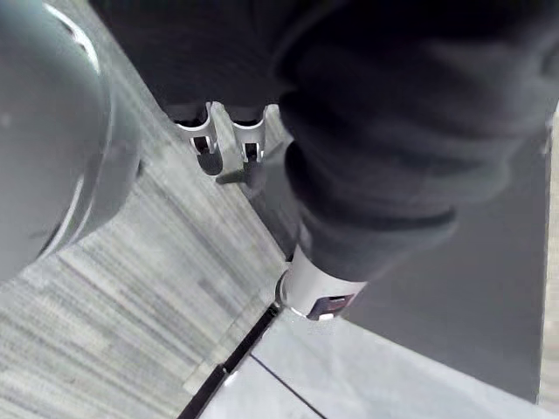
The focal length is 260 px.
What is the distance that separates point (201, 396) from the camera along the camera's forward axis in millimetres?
706

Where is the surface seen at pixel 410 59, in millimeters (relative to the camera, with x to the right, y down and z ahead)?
(17, -22, 37)

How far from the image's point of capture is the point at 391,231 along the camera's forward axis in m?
0.061

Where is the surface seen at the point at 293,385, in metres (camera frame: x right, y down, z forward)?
(0.011, 0.389, 0.614)

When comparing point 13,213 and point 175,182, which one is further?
point 175,182

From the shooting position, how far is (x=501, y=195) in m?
0.224

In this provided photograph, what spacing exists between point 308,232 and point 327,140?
1.02 inches

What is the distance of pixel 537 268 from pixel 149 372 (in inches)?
29.92

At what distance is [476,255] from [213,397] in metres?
0.710

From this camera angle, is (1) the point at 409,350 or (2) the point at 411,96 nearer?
(2) the point at 411,96

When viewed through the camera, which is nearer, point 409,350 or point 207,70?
point 207,70

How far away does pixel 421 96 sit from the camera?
0.043 metres

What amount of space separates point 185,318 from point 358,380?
1.429 ft

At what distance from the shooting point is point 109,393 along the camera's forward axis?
1.921ft

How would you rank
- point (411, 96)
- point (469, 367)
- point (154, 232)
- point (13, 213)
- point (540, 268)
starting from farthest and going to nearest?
point (154, 232), point (469, 367), point (540, 268), point (13, 213), point (411, 96)

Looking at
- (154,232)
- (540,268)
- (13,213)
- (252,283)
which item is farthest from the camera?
(252,283)

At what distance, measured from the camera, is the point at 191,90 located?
0.068 m

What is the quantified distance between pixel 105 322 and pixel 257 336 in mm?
383

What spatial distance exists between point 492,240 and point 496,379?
32.0 cm

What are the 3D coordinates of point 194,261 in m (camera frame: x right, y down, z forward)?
(-0.239, 0.112, 0.676)

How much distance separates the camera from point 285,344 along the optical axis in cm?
71.0

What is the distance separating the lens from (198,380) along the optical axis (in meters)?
0.724

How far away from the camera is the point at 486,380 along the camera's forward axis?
44.5 centimetres
